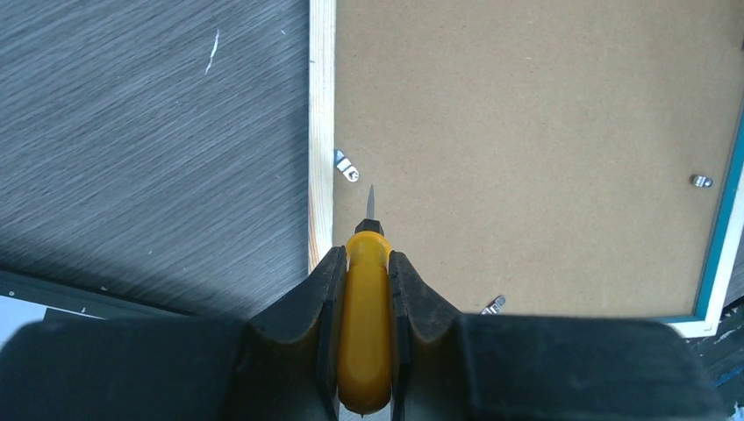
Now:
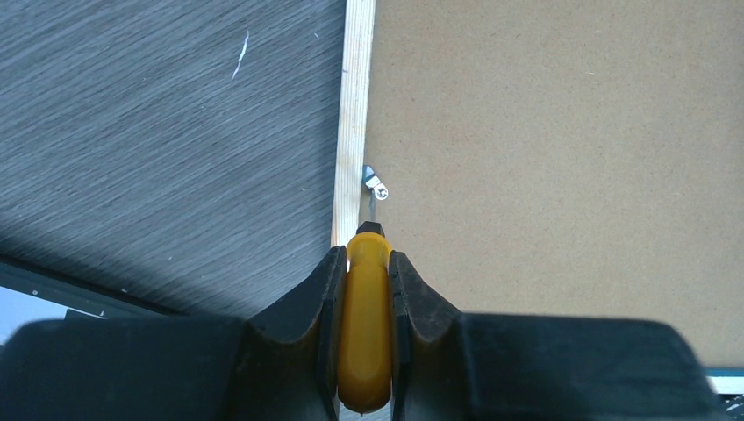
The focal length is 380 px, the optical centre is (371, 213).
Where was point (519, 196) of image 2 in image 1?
[477, 171]
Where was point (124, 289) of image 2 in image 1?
[103, 288]
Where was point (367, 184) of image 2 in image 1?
[338, 167]
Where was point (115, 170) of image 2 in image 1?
[91, 167]
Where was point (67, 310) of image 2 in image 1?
[47, 309]
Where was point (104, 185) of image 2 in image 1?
[81, 183]
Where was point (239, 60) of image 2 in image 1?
[211, 56]
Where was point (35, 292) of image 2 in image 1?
[12, 293]
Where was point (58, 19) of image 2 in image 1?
[28, 21]
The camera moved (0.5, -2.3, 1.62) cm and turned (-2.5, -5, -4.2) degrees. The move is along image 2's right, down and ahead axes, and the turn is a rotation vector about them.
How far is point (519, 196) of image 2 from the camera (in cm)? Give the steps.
In image 1: (477, 171)
Lens distortion: small
With the camera's turn undone = (477, 171) rotated by (2.5, 5, 4.2) degrees = (518, 162)
Shift in y = 162 - 196 = -34 px
Pixels from centre = 162 - 213 = -51 px
Depth = (focal length × move down - pixels from centre × move ahead) / shift = (380 × (-2.3) - (-51) × 1.62) / (-34) = (-874 - (-82.62)) / (-34) = -791.38 / (-34) = 23.3 cm
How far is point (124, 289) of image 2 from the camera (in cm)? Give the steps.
In image 1: (103, 288)
Lens distortion: small
With the camera's turn undone = (103, 288) rotated by (2.5, 5, 4.2) degrees = (148, 250)
Shift in y = 250 - 289 = -39 px
Pixels from centre = 250 - 213 = 37 px
Depth = (focal length × move down - pixels from centre × move ahead) / shift = (380 × (-2.3) - 37 × 1.62) / (-39) = (-874 - 59.94) / (-39) = -933.94 / (-39) = 23.9 cm
